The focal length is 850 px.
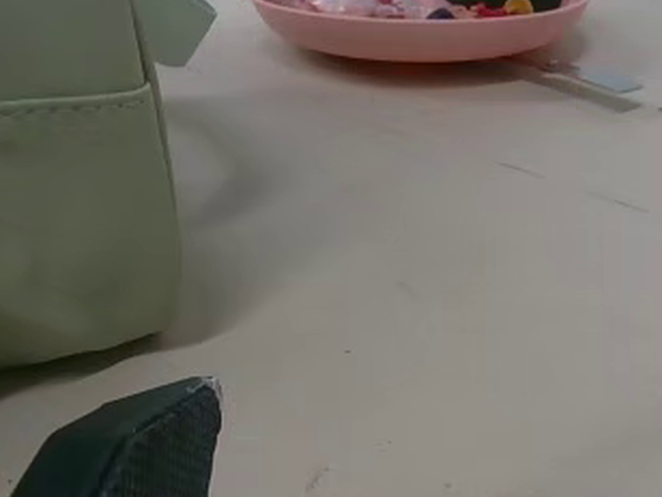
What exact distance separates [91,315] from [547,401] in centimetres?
12.0

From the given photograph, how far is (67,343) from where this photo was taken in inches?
9.06

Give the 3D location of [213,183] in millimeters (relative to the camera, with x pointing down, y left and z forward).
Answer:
(-24, 43, 332)

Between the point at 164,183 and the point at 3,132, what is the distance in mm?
39

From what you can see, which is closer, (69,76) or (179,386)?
(179,386)

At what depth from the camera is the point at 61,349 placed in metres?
0.230

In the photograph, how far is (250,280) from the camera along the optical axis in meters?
0.267

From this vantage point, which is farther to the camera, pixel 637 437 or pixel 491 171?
pixel 491 171

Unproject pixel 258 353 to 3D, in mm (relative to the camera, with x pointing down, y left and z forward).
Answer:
(29, 19, 233)

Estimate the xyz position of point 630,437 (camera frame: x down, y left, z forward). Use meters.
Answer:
(0.045, -0.072, 0.195)

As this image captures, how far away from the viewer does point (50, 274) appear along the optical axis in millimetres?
219

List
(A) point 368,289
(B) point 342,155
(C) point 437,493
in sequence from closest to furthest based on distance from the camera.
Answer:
(C) point 437,493, (A) point 368,289, (B) point 342,155

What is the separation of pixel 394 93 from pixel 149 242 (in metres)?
0.210

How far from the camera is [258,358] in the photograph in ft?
0.762

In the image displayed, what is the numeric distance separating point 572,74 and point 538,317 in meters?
0.226

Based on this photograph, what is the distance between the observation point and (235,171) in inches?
13.46

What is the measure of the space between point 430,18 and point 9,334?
0.307m

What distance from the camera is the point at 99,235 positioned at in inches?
8.72

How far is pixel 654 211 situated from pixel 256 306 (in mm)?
148

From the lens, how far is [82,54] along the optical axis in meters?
0.204

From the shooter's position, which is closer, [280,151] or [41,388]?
[41,388]

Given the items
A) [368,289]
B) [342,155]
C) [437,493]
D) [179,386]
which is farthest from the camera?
[342,155]

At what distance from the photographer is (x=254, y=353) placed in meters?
0.233
